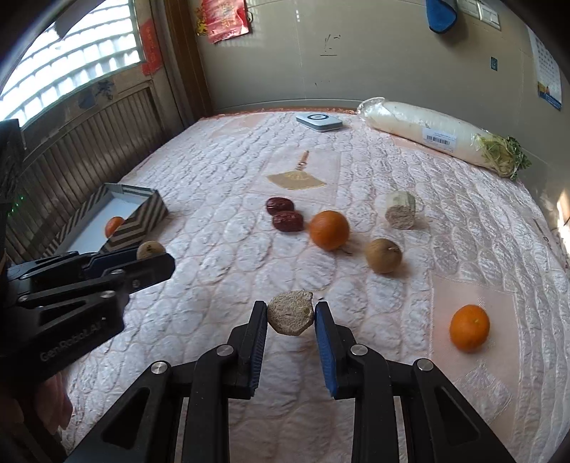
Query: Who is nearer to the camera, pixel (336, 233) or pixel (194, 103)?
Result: pixel (336, 233)
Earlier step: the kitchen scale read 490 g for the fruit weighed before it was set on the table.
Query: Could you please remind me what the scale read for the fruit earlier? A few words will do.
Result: It read 490 g.
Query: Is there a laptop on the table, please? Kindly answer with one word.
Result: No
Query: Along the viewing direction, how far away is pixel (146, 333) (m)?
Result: ~0.148 m
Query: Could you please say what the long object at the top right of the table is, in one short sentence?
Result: It is a long, pale plastic-wrapped package with a label and something leafy and green at one end.
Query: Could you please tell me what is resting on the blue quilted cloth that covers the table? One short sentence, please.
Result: The quilted cloth is actually white, and it has small fruits and other items on it.
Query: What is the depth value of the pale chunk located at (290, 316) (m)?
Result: ~0.113 m
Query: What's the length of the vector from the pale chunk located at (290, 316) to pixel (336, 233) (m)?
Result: ~0.078 m
